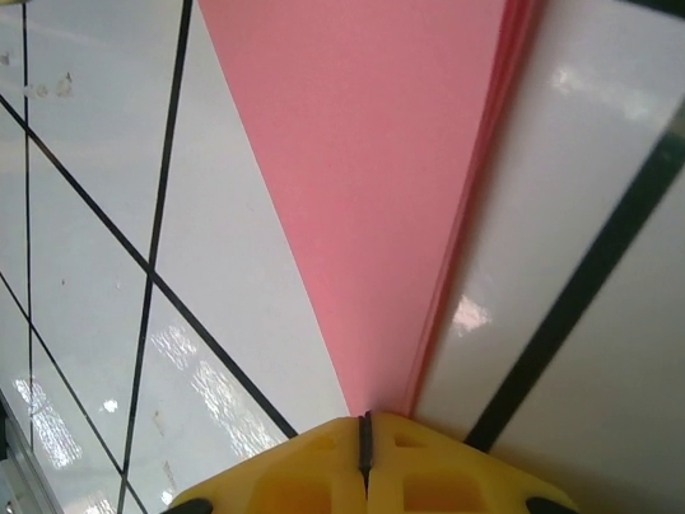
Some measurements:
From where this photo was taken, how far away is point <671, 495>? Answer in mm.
Roughly 61 millimeters
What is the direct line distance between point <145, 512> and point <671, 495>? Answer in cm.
Roughly 18.4 centimeters
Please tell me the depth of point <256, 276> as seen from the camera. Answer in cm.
Roughly 11.2 centimeters
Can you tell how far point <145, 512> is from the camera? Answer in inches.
Roughly 7.4 inches
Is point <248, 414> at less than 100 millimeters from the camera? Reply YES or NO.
NO
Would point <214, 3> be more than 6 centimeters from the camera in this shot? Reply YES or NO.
YES
